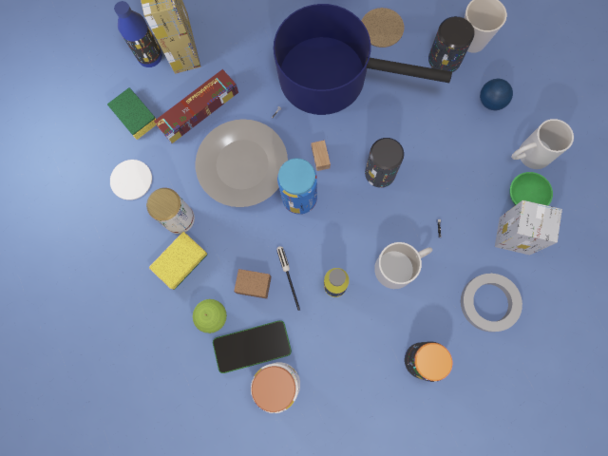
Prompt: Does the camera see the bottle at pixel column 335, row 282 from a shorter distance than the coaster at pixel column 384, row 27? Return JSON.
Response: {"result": true}

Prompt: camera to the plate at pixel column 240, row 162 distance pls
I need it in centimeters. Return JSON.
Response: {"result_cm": 113}

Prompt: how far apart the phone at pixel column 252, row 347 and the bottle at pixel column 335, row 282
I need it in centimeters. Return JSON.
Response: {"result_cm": 23}

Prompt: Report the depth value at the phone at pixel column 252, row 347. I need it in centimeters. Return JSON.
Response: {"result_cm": 104}

